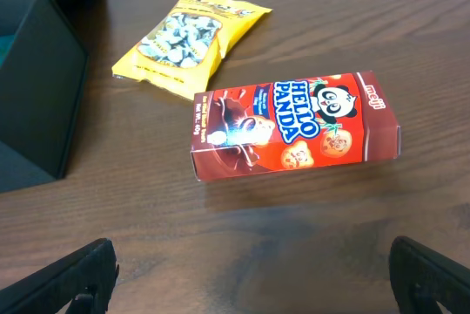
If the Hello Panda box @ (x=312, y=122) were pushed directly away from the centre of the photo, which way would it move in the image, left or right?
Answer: right
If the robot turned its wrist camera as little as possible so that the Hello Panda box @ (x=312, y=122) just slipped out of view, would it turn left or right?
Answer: left
